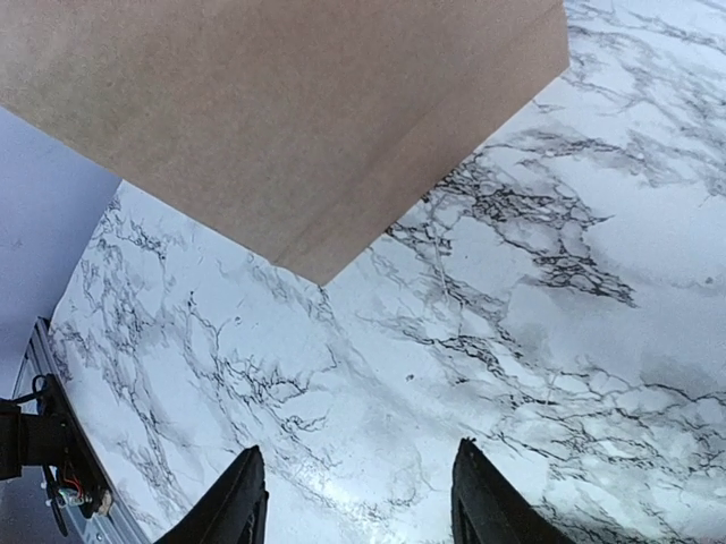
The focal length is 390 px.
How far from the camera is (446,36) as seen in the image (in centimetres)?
16.5

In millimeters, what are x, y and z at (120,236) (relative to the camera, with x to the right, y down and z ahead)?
(-279, -39, 413)

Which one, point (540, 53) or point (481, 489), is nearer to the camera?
point (481, 489)

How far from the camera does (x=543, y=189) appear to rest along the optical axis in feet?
0.757

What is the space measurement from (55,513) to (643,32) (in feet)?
2.684

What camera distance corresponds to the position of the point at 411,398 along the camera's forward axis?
22.7 centimetres

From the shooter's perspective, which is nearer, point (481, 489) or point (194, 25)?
point (481, 489)

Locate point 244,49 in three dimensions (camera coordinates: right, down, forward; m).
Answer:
(-0.038, -0.076, 0.118)

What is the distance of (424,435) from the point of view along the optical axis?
0.217 m

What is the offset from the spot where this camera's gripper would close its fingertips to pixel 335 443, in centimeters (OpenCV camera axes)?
(-1.3, 6.2, 14.3)

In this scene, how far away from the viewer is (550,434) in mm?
188

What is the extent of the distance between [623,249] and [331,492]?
0.239 m

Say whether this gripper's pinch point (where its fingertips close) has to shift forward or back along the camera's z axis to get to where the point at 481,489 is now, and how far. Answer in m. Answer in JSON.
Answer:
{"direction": "back", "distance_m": 0.023}

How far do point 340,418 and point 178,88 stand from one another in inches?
8.21

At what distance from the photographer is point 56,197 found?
1.393 ft

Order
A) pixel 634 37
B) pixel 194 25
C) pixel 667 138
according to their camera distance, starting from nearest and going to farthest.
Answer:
pixel 194 25 < pixel 667 138 < pixel 634 37

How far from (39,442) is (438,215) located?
458 millimetres

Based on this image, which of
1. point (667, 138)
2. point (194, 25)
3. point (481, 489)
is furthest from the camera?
point (667, 138)

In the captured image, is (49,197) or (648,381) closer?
(648,381)

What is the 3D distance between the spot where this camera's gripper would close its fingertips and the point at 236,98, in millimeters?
129

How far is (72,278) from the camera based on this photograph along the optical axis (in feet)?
1.468

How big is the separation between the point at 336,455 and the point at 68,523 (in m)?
0.412

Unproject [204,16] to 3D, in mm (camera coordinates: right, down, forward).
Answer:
(-48, -81, 102)

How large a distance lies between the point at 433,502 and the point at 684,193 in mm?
252

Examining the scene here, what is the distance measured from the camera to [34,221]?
0.414 meters

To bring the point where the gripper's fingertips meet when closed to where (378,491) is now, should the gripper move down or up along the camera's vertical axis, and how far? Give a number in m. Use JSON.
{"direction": "down", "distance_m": 0.086}

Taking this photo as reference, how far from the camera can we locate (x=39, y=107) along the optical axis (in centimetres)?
8.7
